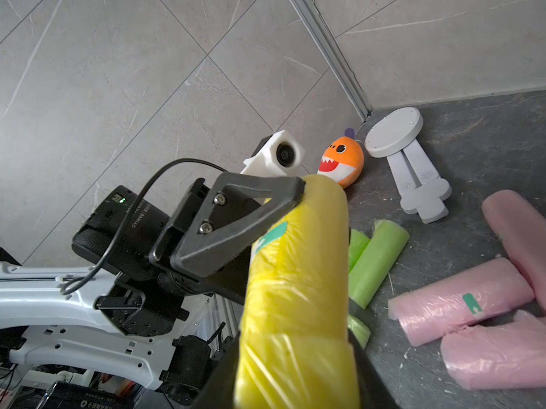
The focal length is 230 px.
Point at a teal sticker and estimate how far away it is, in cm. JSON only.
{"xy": [472, 303], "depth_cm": 24.6}
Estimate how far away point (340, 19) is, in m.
0.619
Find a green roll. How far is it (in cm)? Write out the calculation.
Location: (369, 272)
Endpoints: (352, 300), (395, 223)
Span in pixels = sqrt((395 - 352)**2 + (300 - 223)**2) = 88 px
Actual span ~ 13.1 cm
Depth = focal length * actual span / span in pixels = 230 * 13.1 / 88 = 34.2 cm
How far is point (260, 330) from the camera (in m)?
0.068
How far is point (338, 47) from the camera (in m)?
0.692
